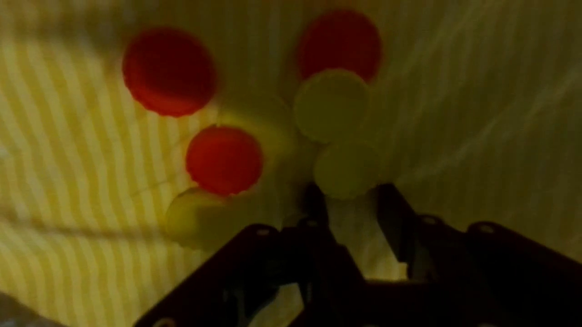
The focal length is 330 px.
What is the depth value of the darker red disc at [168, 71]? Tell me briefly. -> The estimated depth of the darker red disc at [168, 71] from the camera is 117 millimeters.
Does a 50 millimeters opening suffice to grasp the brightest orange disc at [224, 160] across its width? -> yes
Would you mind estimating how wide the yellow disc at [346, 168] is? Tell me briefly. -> The real width of the yellow disc at [346, 168] is roughly 29 millimeters.
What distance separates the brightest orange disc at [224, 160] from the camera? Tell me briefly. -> The brightest orange disc at [224, 160] sits 133 millimeters from the camera.
